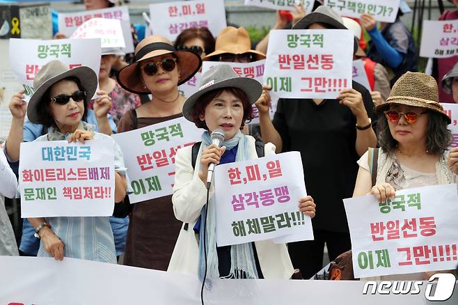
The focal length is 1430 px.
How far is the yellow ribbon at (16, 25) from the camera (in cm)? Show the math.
Opposite edges: (15, 17), (15, 35)
True size: about 16.9 cm
Size in the image = 35 - 17 = 18 px
Depth = focal length * true size / size in the image = 1430 * 16.9 / 18 = 1342.6 cm
